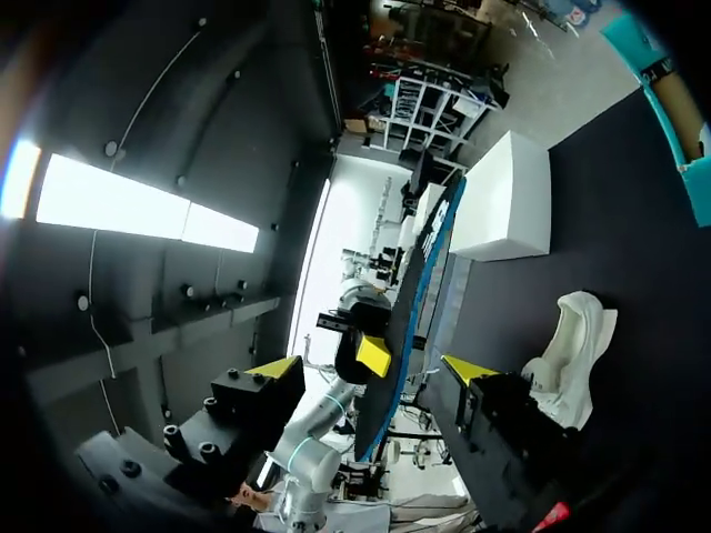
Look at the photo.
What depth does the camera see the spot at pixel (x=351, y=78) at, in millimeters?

2601 millimeters

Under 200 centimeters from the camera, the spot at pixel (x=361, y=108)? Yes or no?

no

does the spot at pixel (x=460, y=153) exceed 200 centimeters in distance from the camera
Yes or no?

yes

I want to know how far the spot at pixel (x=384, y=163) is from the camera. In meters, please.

4.755 meters

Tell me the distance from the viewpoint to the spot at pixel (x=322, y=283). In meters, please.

4.894 meters

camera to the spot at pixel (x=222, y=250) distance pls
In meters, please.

2.964 meters

